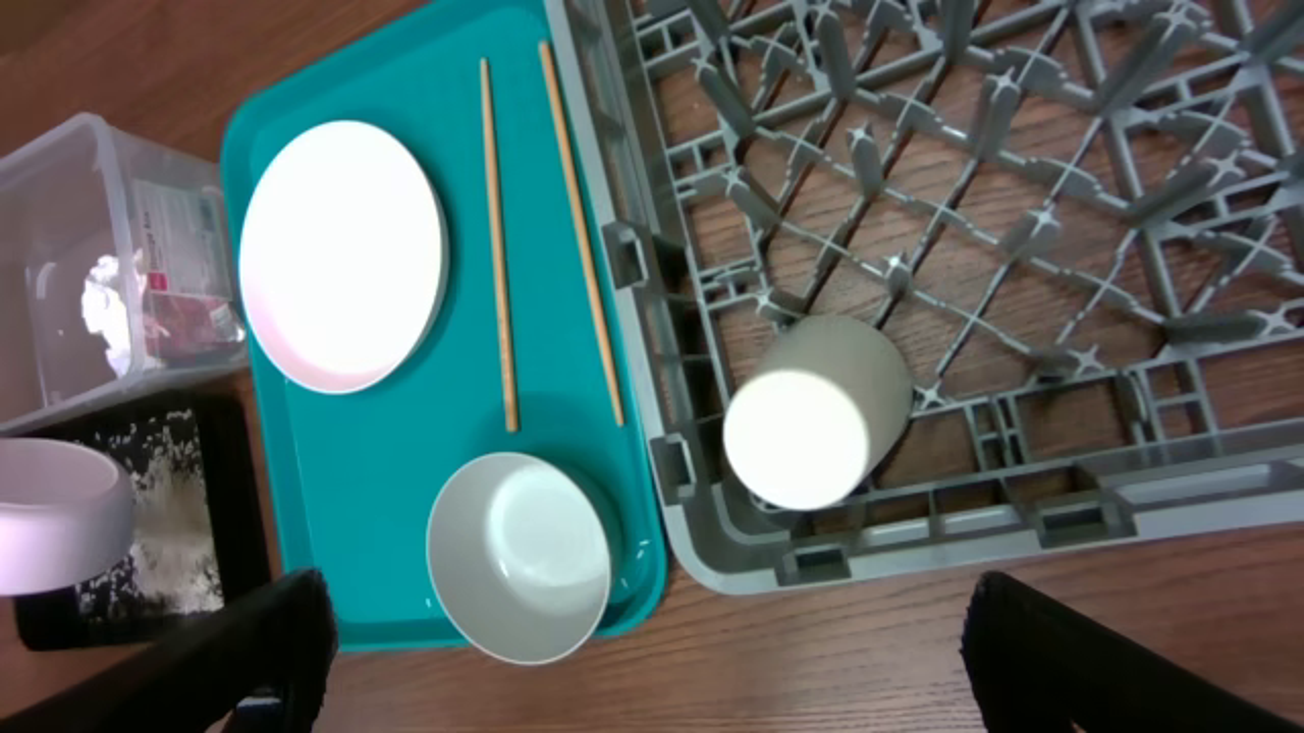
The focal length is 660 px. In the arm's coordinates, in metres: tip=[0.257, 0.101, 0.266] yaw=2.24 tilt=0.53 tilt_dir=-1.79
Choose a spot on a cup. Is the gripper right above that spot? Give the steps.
Cup: pixel (818, 416)
Spot straight below the gripper: (801, 447)
Gap right in the image ≈ 0.006 m
Gap up in the image ≈ 0.012 m
Image right, in the arm's axes = (cos(yaw), sin(yaw)) = (cos(2.24), sin(2.24)) = (-0.620, 0.784)
Image up, in the arm's axes = (-sin(yaw), cos(yaw)) = (-0.784, -0.620)
Move = gap right · image right + gap up · image up = 0.006 · (-0.620, 0.784) + 0.012 · (-0.784, -0.620) = (-0.013, -0.003) m
New position = tip + move = (0.257, 0.101) + (-0.013, -0.003) = (0.244, 0.098) m
Length of the move = √((-0.013)² + (-0.003)²) = 0.013 m
Lined up (within 0.02 m)? 0.013 < 0.02, so yes
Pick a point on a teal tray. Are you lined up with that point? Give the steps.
Teal tray: pixel (369, 448)
Spot straight below the gripper: (801, 447)
Gap right in the image ≈ -0.317 m
Gap up in the image ≈ -0.035 m
Image right, in the arm's axes = (cos(yaw), sin(yaw)) = (cos(2.24), sin(2.24)) = (-0.620, 0.784)
Image up, in the arm's axes = (-sin(yaw), cos(yaw)) = (-0.784, -0.620)
Move = gap right · image right + gap up · image up = -0.317 · (-0.620, 0.784) + (-0.035) · (-0.784, -0.620) = (0.224, -0.227) m
New position = tip + move = (0.257, 0.101) + (0.224, -0.227) = (0.481, -0.126) m
Length of the move = √(0.224² + (-0.227)²) = 0.319 m
Lined up (within 0.02 m)? 0.319 ≥ 0.02, so no
